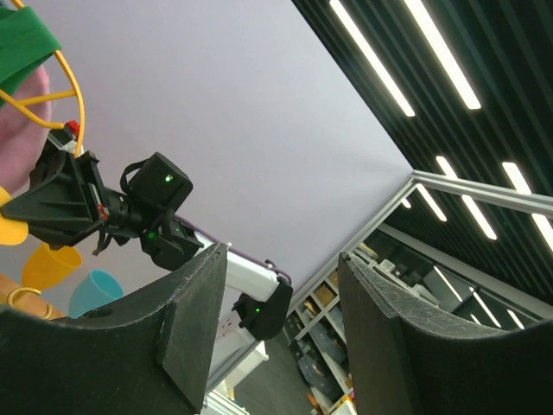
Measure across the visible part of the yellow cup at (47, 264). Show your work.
Physical size ≈ 7.7 cm
Edges: (36, 251), (61, 281)
Apparent size = √((61 − 36)² + (281 − 251)²) = 39 px
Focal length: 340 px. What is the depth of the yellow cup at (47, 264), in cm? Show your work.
Distance = focal length × physical size ÷ apparent size = 340 × 7.7 ÷ 39 = 67.1 cm
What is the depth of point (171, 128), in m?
0.816
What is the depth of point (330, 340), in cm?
491.5
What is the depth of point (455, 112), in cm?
257.7
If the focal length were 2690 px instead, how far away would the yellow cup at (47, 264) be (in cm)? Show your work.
Distance = focal length × physical size ÷ apparent size = 2690 × 7.7 ÷ 39 = 531.1 cm
